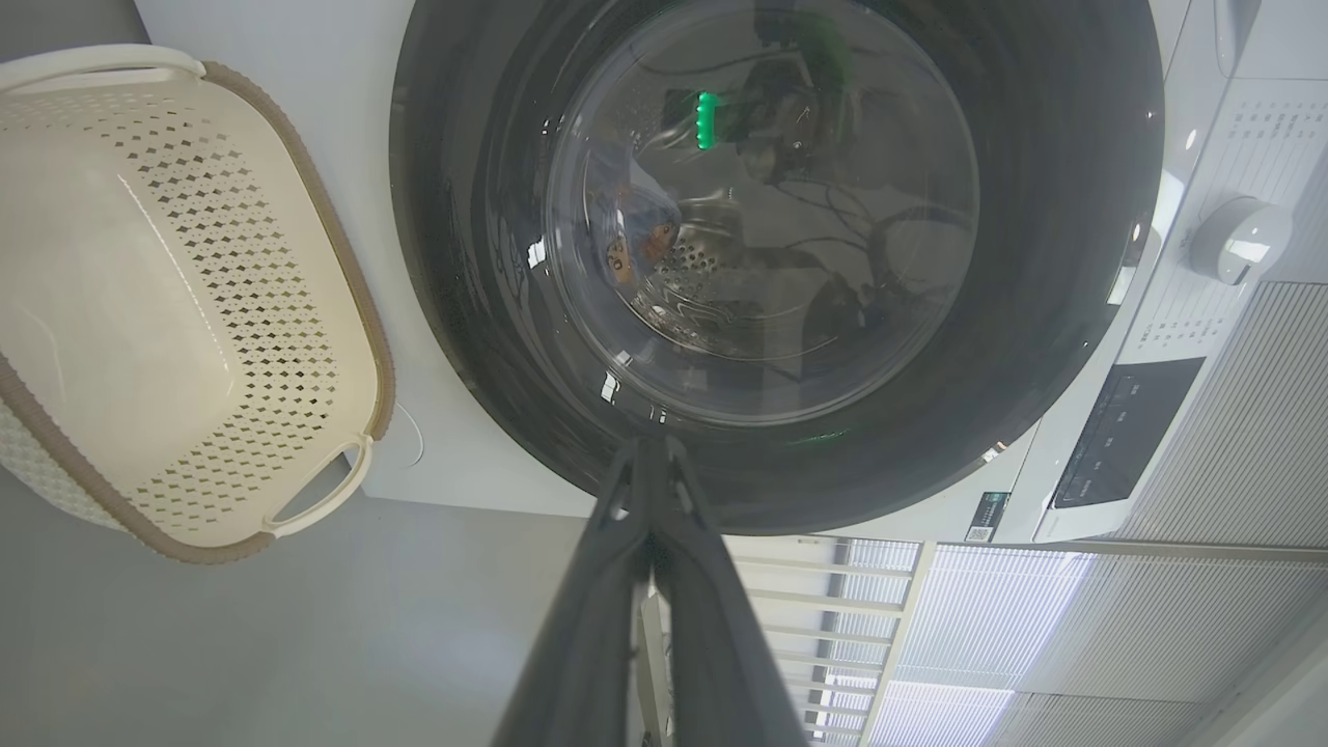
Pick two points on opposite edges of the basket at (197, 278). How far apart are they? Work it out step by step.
True span ≈ 29.6 cm
Endpoints: (197, 60), (197, 562)
Span in pixels = 562 − 60 = 502 px
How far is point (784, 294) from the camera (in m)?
0.364
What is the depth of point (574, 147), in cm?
33.5
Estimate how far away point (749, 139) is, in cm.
32.2
